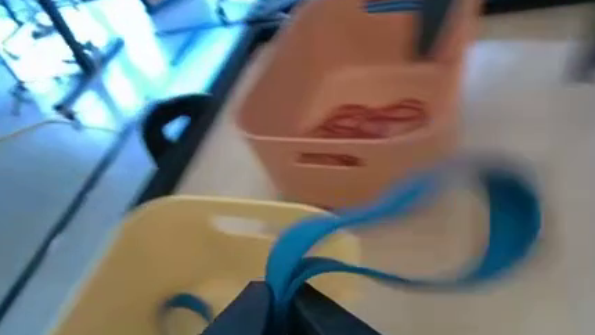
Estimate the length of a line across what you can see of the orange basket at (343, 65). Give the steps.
Physical size ~ 14.4 cm
Edge pixels: (266, 68), (458, 102)
Size in pixels = sqrt((458 - 266)**2 + (102 - 68)**2) = 195 px
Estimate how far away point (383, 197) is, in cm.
29.7
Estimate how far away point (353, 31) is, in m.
0.41
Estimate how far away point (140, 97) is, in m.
2.48
